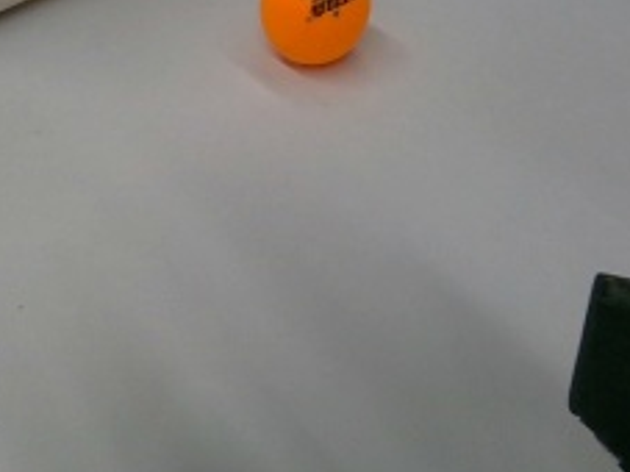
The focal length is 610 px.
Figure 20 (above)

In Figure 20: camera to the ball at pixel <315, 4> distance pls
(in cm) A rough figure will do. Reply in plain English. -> That's 21 centimetres.
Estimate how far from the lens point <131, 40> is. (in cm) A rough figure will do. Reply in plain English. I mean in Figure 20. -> It's 24 centimetres away.
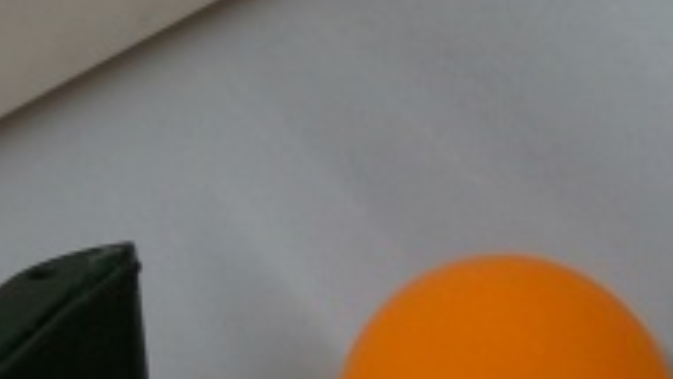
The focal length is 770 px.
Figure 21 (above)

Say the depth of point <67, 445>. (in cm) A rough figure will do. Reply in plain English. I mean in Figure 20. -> The depth is 14 centimetres.
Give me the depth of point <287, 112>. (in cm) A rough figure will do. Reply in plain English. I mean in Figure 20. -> Depth: 22 centimetres.
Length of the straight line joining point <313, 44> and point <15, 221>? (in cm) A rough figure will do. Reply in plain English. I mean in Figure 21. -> Just about 6 centimetres.
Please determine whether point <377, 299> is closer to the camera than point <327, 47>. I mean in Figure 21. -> yes
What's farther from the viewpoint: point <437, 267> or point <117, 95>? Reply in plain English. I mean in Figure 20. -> Looks like point <117, 95>.
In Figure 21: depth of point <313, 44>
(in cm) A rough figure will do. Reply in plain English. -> Around 16 centimetres.
